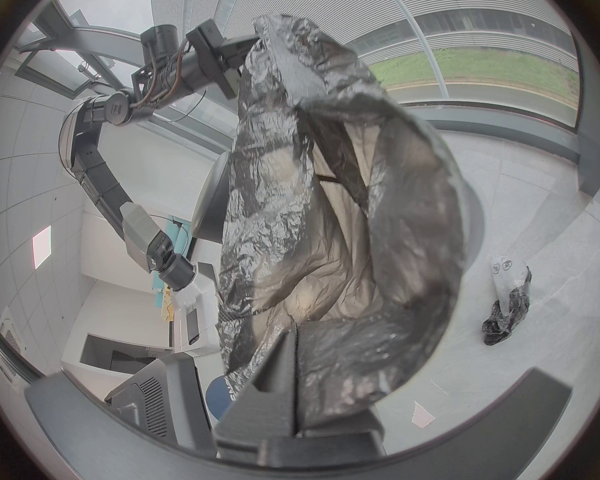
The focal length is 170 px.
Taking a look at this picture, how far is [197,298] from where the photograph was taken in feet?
1.20

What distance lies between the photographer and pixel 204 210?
459 millimetres

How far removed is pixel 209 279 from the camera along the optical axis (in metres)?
0.40

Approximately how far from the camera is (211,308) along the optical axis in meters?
0.34

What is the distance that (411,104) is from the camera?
0.44 m

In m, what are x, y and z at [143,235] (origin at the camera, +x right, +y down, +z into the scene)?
(-0.380, -0.008, 0.321)

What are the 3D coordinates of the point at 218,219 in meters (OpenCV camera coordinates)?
(-0.246, -0.062, 0.483)

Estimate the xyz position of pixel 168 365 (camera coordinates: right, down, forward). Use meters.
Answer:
(-0.179, 0.174, 0.164)

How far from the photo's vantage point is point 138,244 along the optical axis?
311 millimetres

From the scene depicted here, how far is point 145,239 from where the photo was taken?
1.062ft

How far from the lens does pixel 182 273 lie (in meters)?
0.38

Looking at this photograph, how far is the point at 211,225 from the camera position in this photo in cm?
48.8
